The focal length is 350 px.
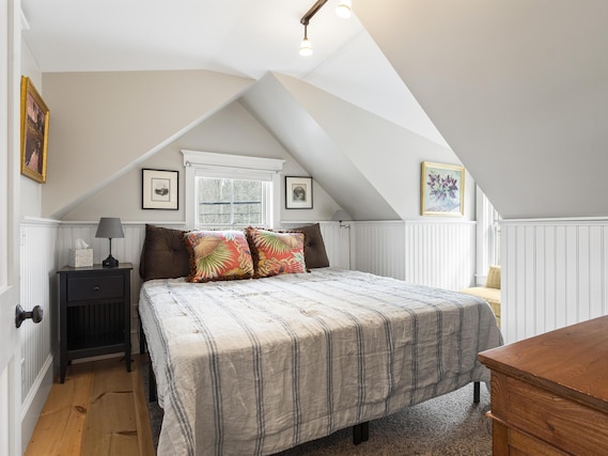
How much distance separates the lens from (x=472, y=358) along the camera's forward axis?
76.3 inches

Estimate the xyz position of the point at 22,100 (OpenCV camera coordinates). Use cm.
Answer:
(-139, -63, 174)

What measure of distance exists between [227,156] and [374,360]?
8.35ft

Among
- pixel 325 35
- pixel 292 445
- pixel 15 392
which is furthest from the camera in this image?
pixel 325 35

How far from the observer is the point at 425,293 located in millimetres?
2169

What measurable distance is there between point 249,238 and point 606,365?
8.49 feet

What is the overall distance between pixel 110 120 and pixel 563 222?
312cm

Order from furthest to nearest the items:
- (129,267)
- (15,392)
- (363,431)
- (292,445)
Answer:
(129,267) > (363,431) > (292,445) > (15,392)

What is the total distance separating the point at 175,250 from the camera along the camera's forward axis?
295 cm

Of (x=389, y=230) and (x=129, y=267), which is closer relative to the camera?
(x=129, y=267)

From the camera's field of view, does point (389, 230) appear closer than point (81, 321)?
No

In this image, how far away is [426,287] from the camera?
92.8 inches

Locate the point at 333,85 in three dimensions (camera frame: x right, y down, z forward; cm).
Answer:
(25, -117, 288)

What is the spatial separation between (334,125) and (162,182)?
1.65 m

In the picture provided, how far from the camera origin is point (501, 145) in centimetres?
196

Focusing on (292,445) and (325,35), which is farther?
(325,35)

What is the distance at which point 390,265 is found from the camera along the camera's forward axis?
3.71m

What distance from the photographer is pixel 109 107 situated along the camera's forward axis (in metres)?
2.53

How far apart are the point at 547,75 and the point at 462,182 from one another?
100 inches

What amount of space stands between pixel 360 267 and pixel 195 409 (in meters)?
3.13

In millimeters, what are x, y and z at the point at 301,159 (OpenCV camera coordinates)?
(-22, -739, 3774)

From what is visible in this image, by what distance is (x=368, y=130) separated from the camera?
3230 millimetres

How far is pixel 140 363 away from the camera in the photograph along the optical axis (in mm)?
2802
